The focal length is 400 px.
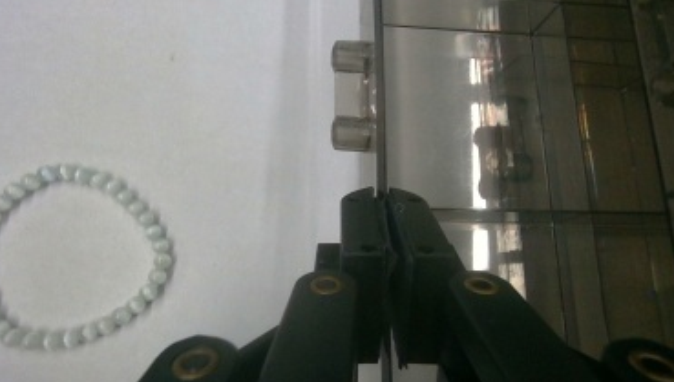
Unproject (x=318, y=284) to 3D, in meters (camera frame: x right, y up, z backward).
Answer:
(-0.003, -0.017, -0.073)

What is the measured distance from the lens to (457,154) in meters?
0.174

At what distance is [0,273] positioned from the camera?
13.6 centimetres

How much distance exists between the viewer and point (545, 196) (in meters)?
0.172

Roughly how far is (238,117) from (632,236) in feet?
0.571

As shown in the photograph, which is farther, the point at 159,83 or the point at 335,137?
the point at 159,83

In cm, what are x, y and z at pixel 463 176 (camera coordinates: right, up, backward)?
(5.5, 0.6, -17.2)

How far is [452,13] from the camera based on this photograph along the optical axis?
191mm

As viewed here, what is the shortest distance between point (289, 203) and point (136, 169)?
0.195 feet

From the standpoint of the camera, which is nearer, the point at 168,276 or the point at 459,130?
the point at 168,276

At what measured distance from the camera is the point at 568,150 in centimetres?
17.8

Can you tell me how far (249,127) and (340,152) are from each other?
1.52 inches

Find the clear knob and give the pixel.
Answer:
(353, 95)

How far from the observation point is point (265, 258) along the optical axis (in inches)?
5.95

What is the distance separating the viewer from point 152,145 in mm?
155

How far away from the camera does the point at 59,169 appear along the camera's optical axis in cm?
14.7

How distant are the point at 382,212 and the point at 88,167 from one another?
118mm

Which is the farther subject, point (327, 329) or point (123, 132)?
point (123, 132)
